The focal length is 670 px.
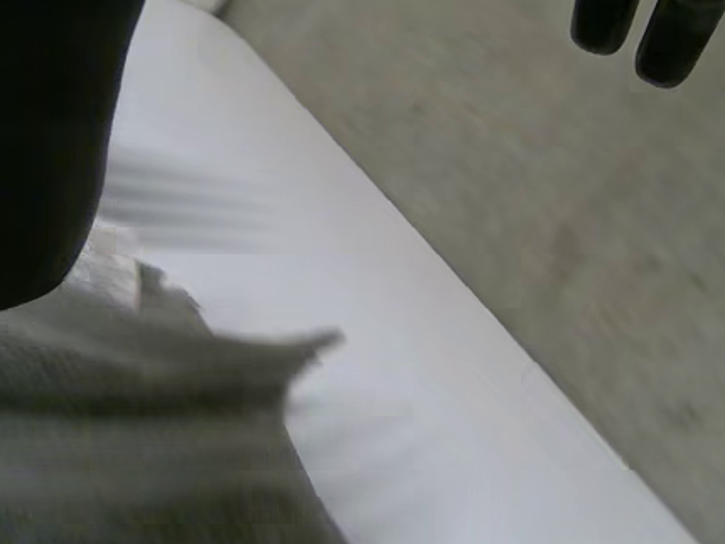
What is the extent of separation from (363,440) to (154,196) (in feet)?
0.716

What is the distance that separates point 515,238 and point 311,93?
337 millimetres

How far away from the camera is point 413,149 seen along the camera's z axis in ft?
2.480

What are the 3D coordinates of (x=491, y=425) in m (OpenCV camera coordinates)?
(0.100, 0.117, 0.515)

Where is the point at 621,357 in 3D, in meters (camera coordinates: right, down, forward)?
(0.246, 0.082, 0.623)

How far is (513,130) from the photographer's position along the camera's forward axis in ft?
2.244

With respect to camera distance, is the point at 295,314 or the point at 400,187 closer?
the point at 295,314

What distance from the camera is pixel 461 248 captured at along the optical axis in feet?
2.368

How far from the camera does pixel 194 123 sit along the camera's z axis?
58.8 centimetres

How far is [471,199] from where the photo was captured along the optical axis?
0.714 meters

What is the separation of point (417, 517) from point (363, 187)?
0.434 m

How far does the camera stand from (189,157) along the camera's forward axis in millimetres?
536

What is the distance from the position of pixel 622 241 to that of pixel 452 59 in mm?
277

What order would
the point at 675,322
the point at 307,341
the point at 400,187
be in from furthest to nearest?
the point at 400,187
the point at 675,322
the point at 307,341

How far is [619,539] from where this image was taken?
0.504 metres

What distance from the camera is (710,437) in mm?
579

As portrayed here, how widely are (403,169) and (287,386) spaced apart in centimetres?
41.6

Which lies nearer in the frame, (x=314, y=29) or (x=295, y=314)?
(x=295, y=314)

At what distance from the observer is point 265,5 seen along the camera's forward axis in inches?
35.20

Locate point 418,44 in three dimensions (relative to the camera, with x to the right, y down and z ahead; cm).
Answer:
(6.5, -26.4, 75.1)

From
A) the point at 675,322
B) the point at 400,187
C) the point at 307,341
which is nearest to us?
the point at 307,341

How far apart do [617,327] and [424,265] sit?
19.9 centimetres

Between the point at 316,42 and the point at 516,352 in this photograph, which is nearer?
the point at 516,352
